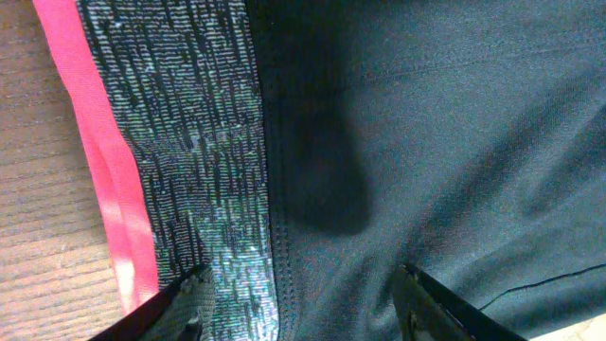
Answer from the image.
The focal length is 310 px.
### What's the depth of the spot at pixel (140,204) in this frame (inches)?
That's 3.7 inches.

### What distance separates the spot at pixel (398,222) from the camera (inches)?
Depth: 4.8 inches.

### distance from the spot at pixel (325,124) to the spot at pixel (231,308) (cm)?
Estimated: 7.5 centimetres.

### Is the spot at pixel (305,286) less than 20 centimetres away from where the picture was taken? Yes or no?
Yes

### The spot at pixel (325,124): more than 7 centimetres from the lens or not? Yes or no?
Yes

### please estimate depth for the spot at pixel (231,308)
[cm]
11.3 centimetres.

